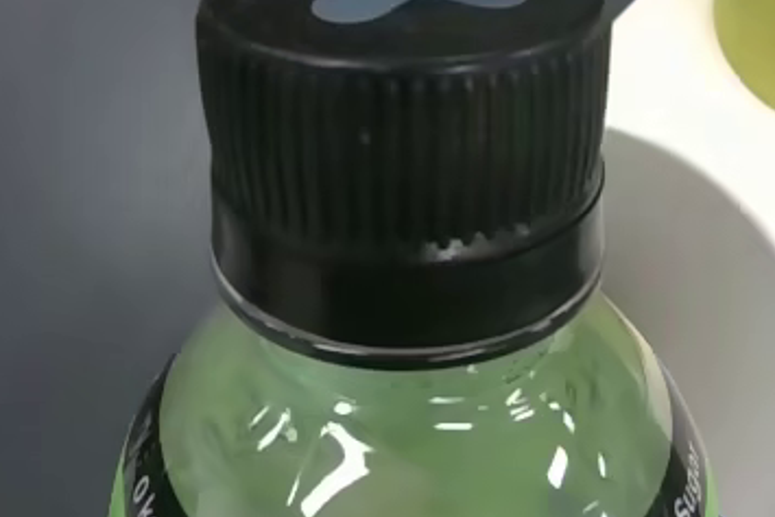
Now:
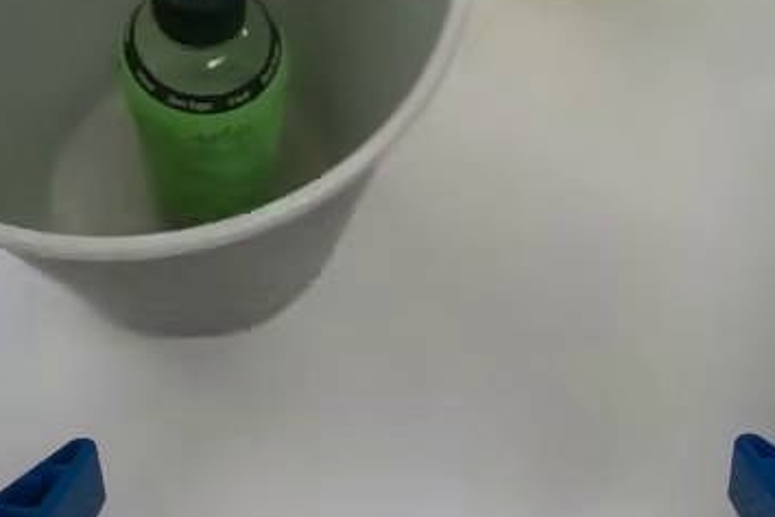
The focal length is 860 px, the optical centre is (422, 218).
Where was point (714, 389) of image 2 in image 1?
out of view
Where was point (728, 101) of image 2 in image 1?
out of view
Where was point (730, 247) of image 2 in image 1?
out of view
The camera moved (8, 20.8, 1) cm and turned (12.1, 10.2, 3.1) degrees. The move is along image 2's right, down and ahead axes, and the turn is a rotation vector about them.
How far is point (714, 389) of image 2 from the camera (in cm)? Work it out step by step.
Match in image 1: out of view, so can't triangulate
Depth ≈ 46.9 cm
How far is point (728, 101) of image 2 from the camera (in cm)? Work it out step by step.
Match in image 1: out of view, so can't triangulate
Depth ≈ 54.0 cm
